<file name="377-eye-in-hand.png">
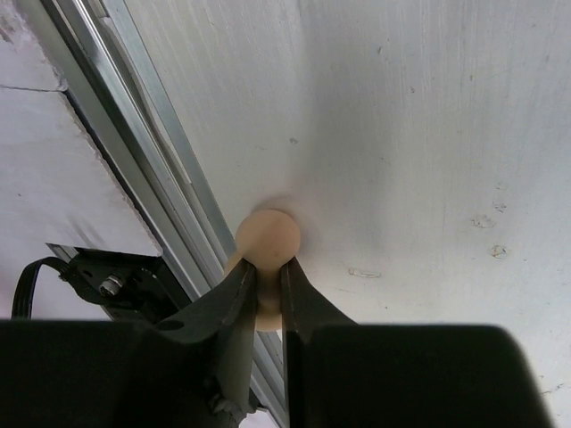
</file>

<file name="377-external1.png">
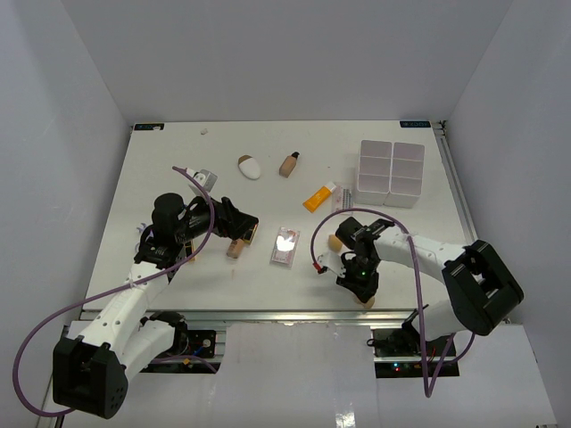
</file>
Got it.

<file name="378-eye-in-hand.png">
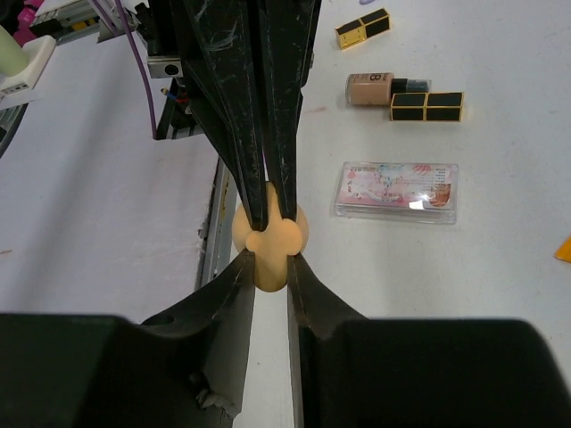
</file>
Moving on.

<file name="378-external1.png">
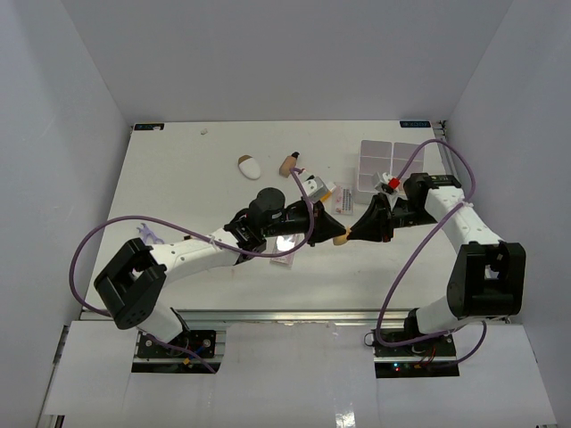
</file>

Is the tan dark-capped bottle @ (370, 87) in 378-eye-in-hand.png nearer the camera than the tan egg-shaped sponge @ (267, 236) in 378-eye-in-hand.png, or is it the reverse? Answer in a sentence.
The tan egg-shaped sponge is nearer.
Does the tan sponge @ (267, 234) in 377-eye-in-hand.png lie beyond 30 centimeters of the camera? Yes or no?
no
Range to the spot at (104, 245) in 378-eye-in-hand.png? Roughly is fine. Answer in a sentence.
That's 46 centimeters.
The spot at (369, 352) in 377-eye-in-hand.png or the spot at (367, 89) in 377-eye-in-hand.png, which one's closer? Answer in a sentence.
That would be the spot at (369, 352) in 377-eye-in-hand.png.
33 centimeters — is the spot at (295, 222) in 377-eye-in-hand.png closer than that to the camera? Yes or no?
yes
